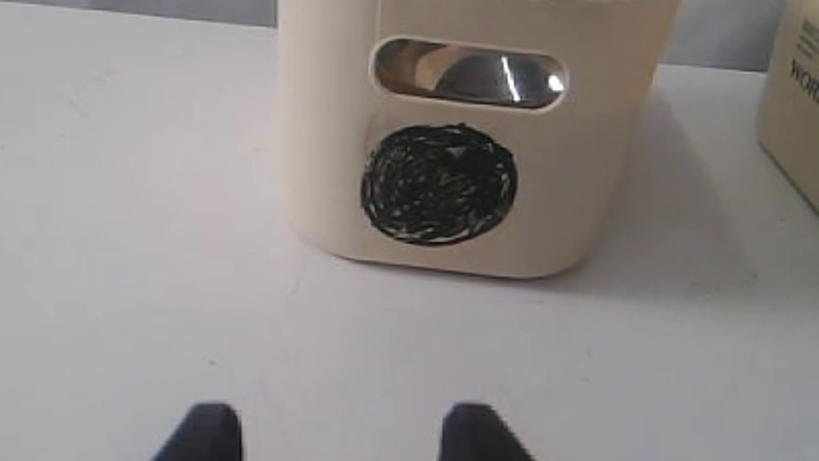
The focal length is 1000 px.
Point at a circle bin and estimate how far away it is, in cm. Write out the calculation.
Location: (406, 179)
Edge pixels: (280, 40), (650, 83)
Apparent size = √((650 - 280)² + (83 - 40)²) = 372 px
True size ≈ 15.7 cm
Depth = focal length × true size / apparent size = 1000 × 15.7 / 372 = 42.2 cm
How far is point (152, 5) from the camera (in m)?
0.771
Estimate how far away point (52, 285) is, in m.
0.440
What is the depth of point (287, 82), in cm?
44.3
